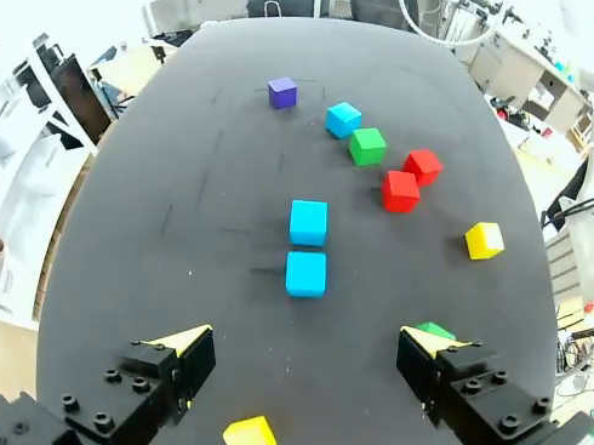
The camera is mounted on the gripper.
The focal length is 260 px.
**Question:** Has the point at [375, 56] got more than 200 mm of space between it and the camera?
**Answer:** yes

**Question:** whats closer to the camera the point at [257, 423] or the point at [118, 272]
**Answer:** the point at [257, 423]

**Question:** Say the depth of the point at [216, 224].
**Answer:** 246 mm

